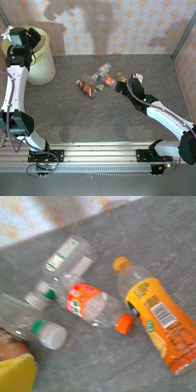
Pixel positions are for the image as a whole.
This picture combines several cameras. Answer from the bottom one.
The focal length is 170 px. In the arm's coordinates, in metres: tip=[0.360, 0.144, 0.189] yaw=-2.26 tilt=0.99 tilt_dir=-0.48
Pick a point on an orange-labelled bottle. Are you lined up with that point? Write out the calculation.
Orange-labelled bottle: pixel (165, 324)
Spot straight below the gripper: (157, 382)
Gap right in the image: about 0.023 m
Gap up in the image: about 0.060 m
Image right, in the arm's axes = (cos(yaw), sin(yaw)) = (cos(-2.26), sin(-2.26)) = (-0.636, -0.772)
Image up, in the arm's axes = (-sin(yaw), cos(yaw)) = (0.772, -0.636)
Move = gap right * image right + gap up * image up = 0.023 * (-0.636, -0.772) + 0.060 * (0.772, -0.636) = (0.032, -0.056) m
New position = tip + move = (0.360, 0.144) + (0.032, -0.056) = (0.392, 0.088) m
Distance to move = sqrt(0.032^2 + (-0.056)^2) = 0.064 m
Lined up (within 0.02 m)? 0.064 >= 0.02, so no
